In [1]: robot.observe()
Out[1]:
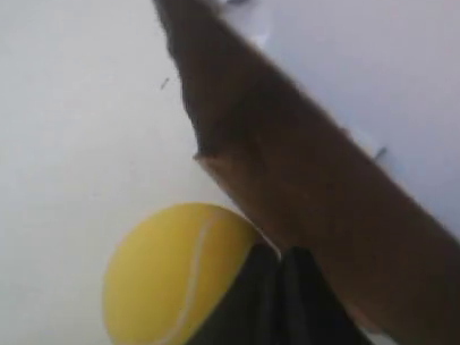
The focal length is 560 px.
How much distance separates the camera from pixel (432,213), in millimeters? 95
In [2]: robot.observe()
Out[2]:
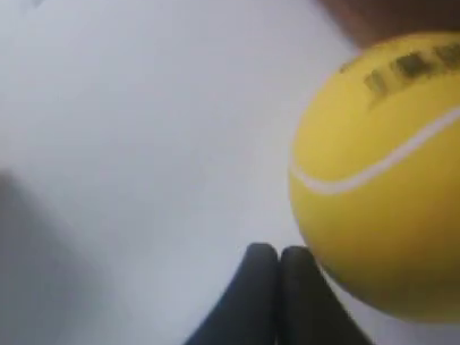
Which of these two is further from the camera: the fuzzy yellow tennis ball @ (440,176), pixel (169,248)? pixel (169,248)
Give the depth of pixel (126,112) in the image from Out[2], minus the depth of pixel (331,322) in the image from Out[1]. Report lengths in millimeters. 59
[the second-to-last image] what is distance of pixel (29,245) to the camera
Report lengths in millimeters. 232
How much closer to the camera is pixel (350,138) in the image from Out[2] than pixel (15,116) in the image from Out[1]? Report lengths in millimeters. 149
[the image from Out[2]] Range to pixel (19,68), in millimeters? 143
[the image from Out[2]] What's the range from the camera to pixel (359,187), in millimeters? 95
